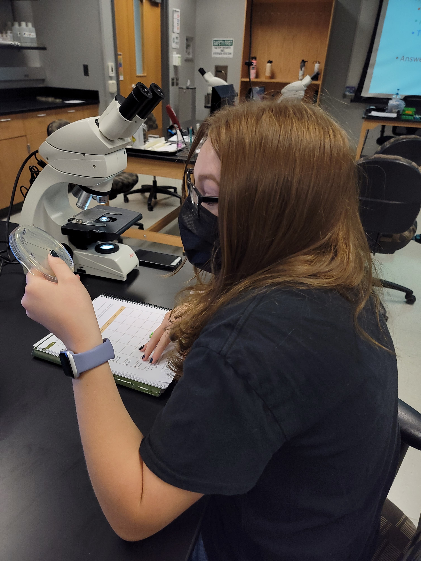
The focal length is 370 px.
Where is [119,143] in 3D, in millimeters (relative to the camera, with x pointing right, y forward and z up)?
(-250, 1007, 378)

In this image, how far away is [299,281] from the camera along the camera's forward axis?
50cm

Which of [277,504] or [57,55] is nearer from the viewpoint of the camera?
[277,504]

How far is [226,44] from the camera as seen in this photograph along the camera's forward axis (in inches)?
211

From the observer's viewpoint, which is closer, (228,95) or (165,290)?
(165,290)

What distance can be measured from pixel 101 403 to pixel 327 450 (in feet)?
1.06

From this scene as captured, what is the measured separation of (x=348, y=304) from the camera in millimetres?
507

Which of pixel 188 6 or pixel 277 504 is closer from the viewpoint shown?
pixel 277 504

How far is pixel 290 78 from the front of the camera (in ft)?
16.5

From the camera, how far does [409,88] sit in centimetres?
446

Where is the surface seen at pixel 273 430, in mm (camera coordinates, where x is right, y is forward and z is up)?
(74, 429, -176)

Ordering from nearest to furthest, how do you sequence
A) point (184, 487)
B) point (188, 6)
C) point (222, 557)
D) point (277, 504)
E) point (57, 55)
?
point (184, 487) → point (277, 504) → point (222, 557) → point (57, 55) → point (188, 6)

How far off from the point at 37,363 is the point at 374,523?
2.39 ft

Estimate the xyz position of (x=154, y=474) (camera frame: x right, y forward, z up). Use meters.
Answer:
(-0.07, 0.46, -0.25)

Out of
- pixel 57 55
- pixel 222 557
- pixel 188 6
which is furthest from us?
pixel 188 6

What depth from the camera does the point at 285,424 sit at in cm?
43

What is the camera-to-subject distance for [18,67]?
4.04 meters

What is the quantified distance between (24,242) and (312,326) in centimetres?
55

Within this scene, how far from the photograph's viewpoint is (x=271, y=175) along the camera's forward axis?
1.63ft

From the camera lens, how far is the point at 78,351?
0.57 metres

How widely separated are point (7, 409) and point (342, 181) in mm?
707

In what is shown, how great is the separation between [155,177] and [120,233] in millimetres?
3235

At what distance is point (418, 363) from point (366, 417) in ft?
5.80
